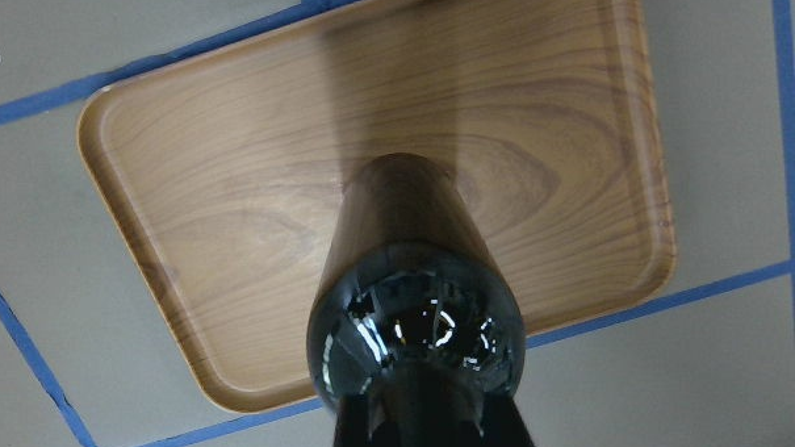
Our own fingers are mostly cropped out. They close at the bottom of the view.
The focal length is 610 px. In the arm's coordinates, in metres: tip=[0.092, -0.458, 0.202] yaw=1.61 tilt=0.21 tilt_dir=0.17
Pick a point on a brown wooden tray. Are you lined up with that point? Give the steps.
Brown wooden tray: pixel (501, 67)
Spot straight below the gripper: (390, 199)
Offset right in the image ≈ 0.062 m
Offset up in the image ≈ 0.074 m
Image right, in the arm's axes = (cos(yaw), sin(yaw)) = (cos(1.61), sin(1.61)) = (-0.039, 0.999)
Image up, in the arm's axes = (-sin(yaw), cos(yaw)) = (-0.999, -0.039)
Move = offset right × image right + offset up × image up = 0.062 × (-0.039, 0.999) + 0.074 × (-0.999, -0.039) = (-0.076, 0.059) m
Goal = tip + move = (0.092, -0.458) + (-0.076, 0.059) = (0.016, -0.399) m
Distance to move = √((-0.076)² + 0.059²) = 0.096 m
Lined up (within 0.02 m)? 0.096 ≥ 0.02, so no
